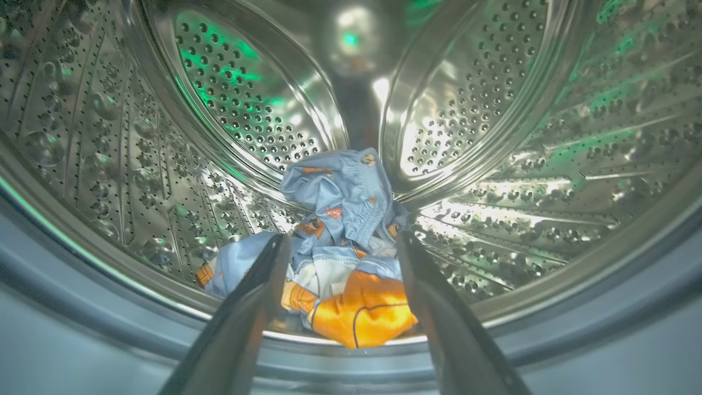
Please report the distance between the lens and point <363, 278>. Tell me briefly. Depth: 16.8 cm.
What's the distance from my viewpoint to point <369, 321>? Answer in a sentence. Point <369, 321> sits about 15.1 cm away.
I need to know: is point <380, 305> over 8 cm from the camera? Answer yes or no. Yes
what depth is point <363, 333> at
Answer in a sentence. Its depth is about 15.0 cm.
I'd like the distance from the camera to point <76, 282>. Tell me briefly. About 12.5 cm from the camera.
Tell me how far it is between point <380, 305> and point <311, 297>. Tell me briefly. Straight line: 4.4 cm.
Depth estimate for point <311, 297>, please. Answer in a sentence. It's roughly 16.7 cm from the lens.
